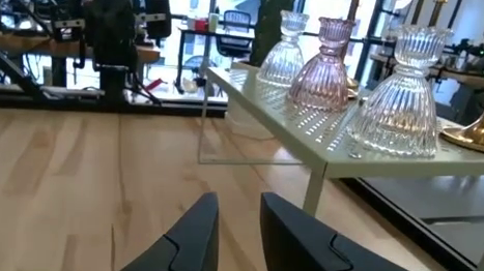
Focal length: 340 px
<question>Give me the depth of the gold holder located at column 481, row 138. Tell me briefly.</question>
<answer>28.3 centimetres, roughly.</answer>
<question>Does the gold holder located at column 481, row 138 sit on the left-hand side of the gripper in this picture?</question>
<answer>no</answer>
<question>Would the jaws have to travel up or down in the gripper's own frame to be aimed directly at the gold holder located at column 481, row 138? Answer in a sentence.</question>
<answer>The gripper should go down.</answer>
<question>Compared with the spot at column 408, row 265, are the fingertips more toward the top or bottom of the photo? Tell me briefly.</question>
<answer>The fingertips are nearer the top of the photo than the spot at column 408, row 265.</answer>
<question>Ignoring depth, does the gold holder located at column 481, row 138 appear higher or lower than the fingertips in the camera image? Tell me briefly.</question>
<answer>The gold holder located at column 481, row 138 is higher in the camera image.</answer>
